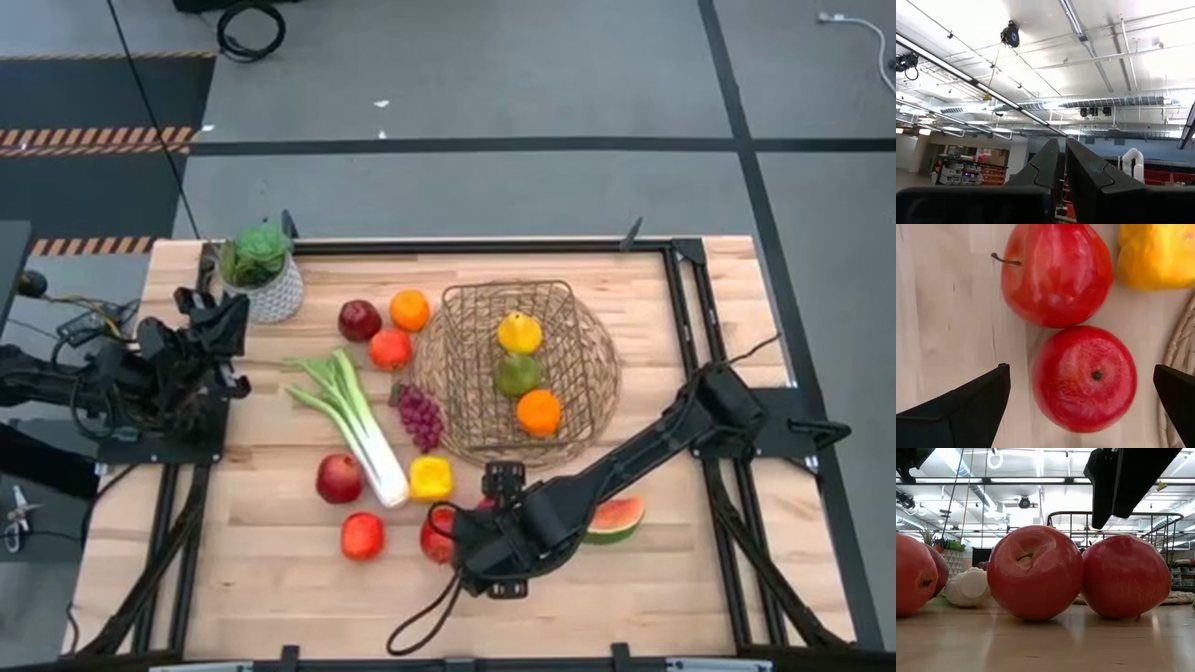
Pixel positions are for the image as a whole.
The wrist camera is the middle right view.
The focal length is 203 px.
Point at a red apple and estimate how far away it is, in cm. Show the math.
Pixel: (1084, 378)
Opposite edges: (1084, 325), (1084, 432)
Span in pixels = 432 - 325 = 107 px
True span ≈ 7.1 cm
Distance = focal length * true span / span in pixels = 203 * 7.1 / 107 = 13.5 cm
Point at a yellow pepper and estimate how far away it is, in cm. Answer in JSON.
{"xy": [1180, 252], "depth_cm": 12.8}
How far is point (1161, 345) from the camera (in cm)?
20.6
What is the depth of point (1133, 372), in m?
0.137
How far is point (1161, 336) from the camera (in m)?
0.206
